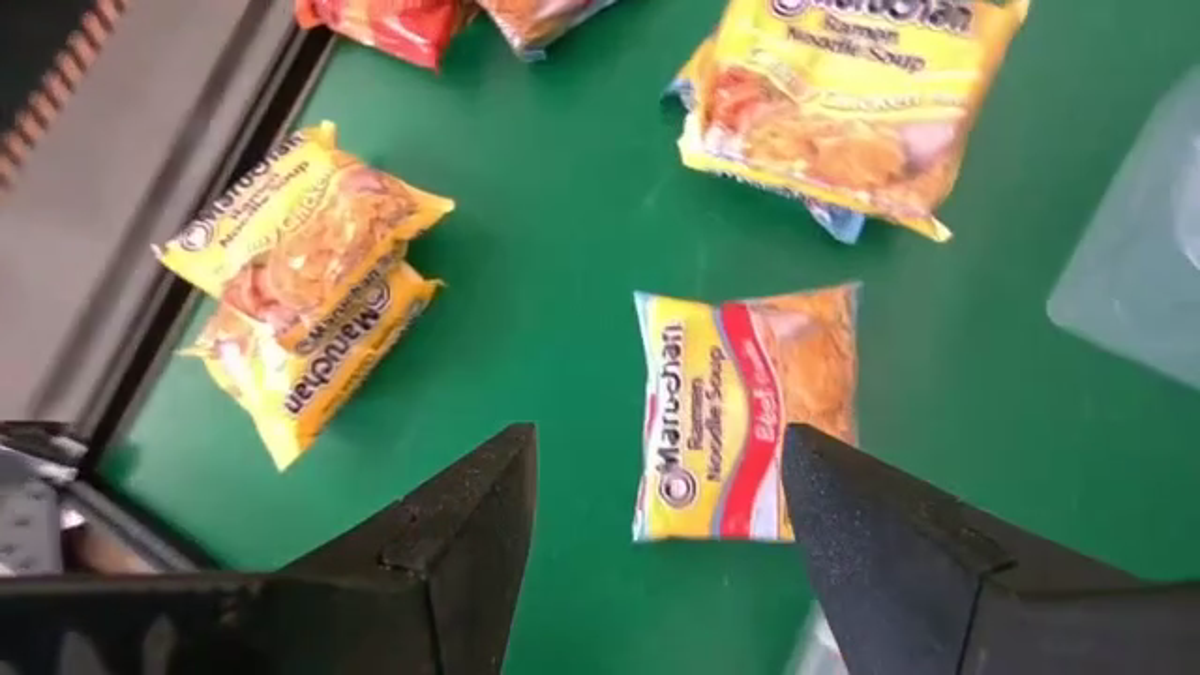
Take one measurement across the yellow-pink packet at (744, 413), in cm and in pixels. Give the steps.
Real size ≈ 12.5 cm
Endpoints: (743, 538), (745, 300)
Size in the image = √((745 - 743)² + (538 - 300)²) = 238 px
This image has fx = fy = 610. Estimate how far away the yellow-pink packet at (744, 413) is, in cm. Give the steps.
Depth = focal length × real size / size in the image = 610 × 12.5 / 238 = 32.0 cm
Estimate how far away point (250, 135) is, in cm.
44.4
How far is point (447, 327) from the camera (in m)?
0.393
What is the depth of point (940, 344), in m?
0.332
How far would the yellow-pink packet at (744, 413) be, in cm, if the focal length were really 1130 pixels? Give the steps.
Depth = focal length × real size / size in the image = 1130 × 12.5 / 238 = 59.3 cm
